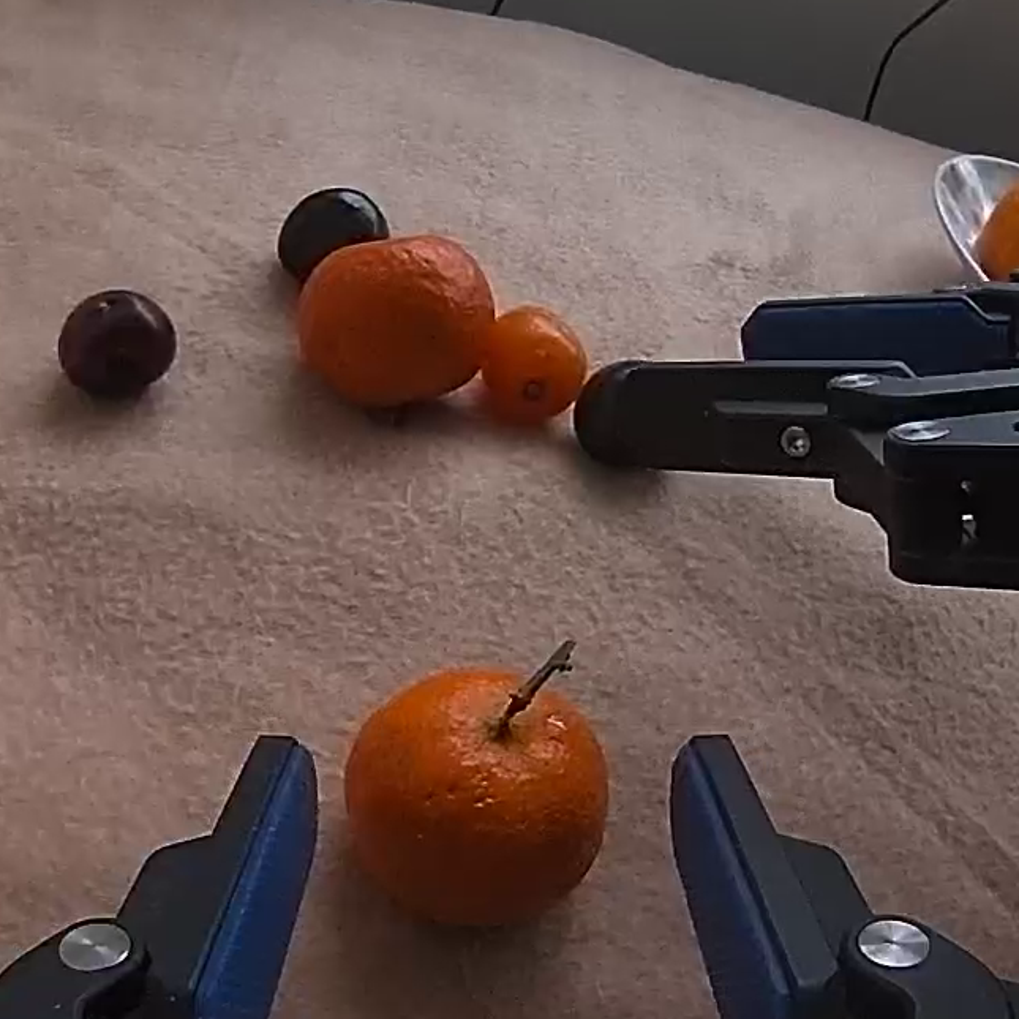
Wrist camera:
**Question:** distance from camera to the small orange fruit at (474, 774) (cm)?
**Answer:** Close to 12.0 cm.

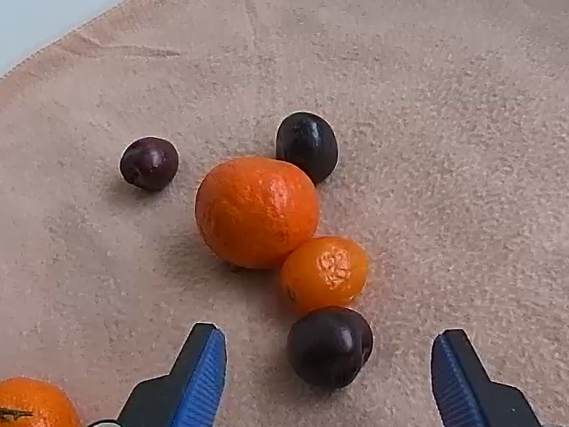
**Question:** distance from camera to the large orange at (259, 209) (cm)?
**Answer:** Close to 15.3 cm.

